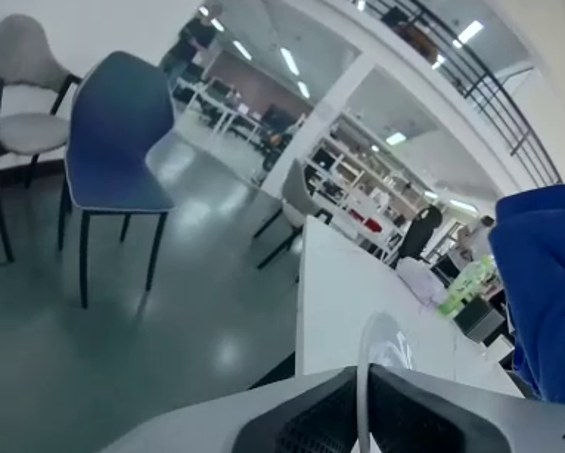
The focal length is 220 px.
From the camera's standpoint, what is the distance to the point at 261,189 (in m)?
3.336

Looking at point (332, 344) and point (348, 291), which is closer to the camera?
point (332, 344)

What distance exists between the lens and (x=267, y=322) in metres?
1.229

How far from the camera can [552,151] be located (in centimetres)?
210.7

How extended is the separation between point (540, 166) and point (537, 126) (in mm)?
749

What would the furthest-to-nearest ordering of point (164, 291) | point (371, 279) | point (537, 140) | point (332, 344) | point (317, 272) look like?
point (537, 140), point (164, 291), point (371, 279), point (317, 272), point (332, 344)

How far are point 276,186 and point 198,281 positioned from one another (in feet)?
7.080

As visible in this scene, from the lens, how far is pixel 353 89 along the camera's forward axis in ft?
8.790

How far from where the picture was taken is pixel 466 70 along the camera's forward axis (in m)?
2.420

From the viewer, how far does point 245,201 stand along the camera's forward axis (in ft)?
8.855

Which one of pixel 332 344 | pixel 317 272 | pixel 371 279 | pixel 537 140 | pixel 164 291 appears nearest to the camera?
pixel 332 344

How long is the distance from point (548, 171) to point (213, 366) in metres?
5.369

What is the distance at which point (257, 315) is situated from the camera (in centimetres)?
124.7

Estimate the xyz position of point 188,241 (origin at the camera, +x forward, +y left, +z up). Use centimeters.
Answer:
(153.9, 63.3, -8.8)

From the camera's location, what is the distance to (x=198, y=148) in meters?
3.609

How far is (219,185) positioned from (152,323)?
6.589 feet

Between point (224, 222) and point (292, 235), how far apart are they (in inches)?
28.90

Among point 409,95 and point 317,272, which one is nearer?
point 317,272

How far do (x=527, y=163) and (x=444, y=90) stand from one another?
2.099 m

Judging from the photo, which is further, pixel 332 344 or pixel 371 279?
pixel 371 279

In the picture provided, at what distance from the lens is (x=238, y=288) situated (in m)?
1.374

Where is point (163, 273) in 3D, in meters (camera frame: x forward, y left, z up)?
(1.183, 0.640, -0.230)

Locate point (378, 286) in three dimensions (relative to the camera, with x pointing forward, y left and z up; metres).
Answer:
(0.431, -0.199, -0.128)
